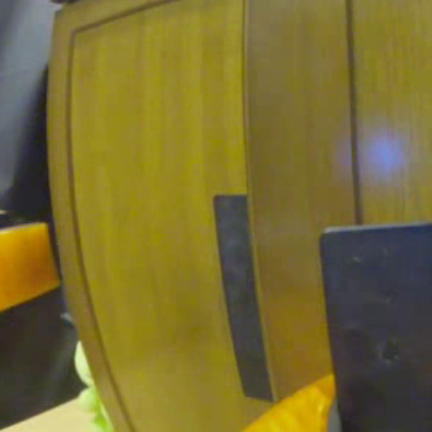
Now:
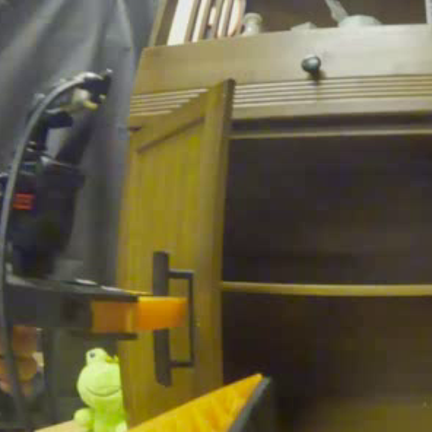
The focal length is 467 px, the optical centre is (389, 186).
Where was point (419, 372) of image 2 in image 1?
out of view
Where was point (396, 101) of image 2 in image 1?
out of view
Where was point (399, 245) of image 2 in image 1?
out of view
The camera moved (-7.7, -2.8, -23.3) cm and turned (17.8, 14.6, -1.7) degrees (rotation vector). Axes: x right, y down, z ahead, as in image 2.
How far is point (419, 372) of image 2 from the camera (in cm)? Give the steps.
Same point in image 1: out of view, so can't triangulate
Depth by eye ~ 84.2 cm
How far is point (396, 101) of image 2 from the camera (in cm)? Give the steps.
Same point in image 1: out of view, so can't triangulate
Depth by eye ~ 58.2 cm
